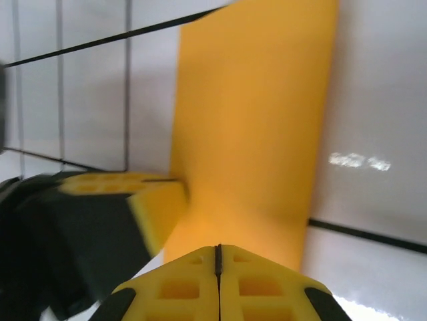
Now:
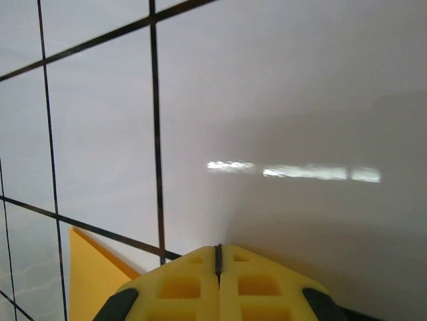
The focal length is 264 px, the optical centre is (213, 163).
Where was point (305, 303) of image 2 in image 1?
on the gripper
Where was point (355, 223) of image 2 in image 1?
out of view
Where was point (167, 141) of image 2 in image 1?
out of view
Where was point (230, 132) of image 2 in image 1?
out of view
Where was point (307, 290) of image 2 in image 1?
on the gripper
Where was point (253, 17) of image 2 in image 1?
out of view
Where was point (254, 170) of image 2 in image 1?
out of view
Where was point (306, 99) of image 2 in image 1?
out of view
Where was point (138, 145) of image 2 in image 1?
out of view
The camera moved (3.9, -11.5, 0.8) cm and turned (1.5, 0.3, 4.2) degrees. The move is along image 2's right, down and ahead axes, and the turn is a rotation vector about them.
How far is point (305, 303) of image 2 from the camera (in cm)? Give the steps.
Match in image 1: it moves with the camera, so can't triangulate
Estimated depth ≈ 5.6 cm
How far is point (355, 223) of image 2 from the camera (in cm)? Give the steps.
Match in image 1: out of view, so can't triangulate
Estimated depth ≈ 7.1 cm
